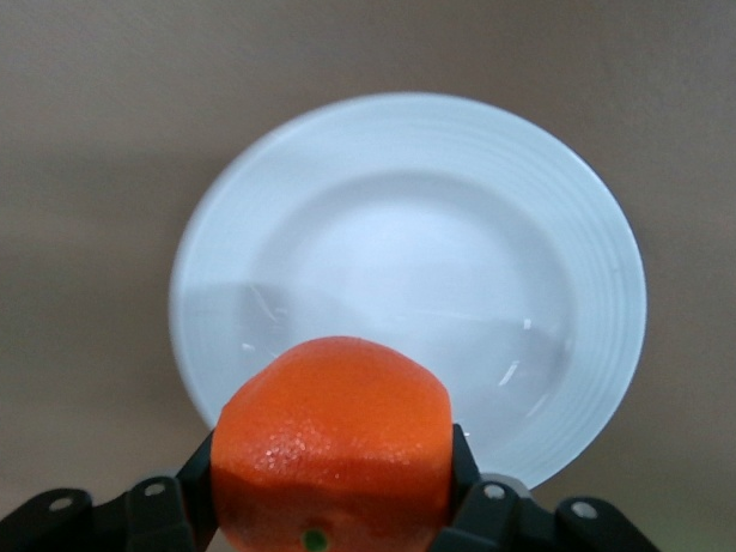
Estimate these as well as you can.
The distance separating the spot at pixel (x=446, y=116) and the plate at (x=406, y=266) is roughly 7.0 cm.
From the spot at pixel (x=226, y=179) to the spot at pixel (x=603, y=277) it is 17.8 cm.
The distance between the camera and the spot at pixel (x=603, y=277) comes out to 21.0 cm.
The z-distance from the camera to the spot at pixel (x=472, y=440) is 23.8 cm.
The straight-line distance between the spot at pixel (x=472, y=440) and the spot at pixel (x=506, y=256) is 9.7 cm.
